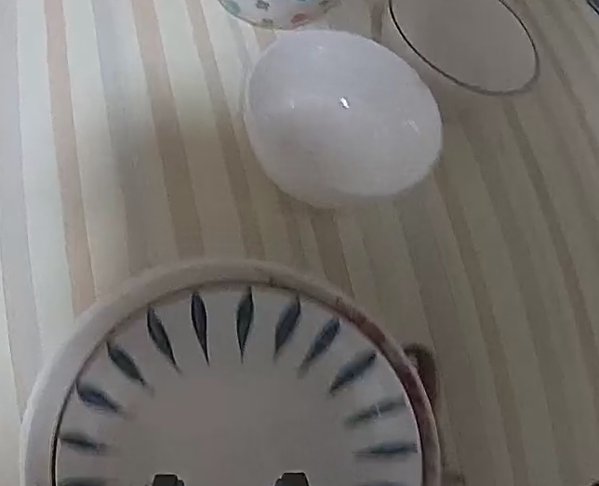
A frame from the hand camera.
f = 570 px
**camera distance: pixel (596, 301) less than pixel (269, 373)?**
No.

**Where in the image can you see the larger white plate? If it isn't there, say 'unknown'.**
(43, 443)

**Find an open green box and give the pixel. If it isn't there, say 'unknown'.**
unknown

**how far is pixel (457, 113) from pixel (404, 419) in real life
No need to be exact. Spell it out.**
Nine inches.

**Guess how far the plain white bowl seen at (339, 128) is from the lens. No need to be exact. Spell it out. If it isn't there, say 'unknown'.**
Fifteen inches.

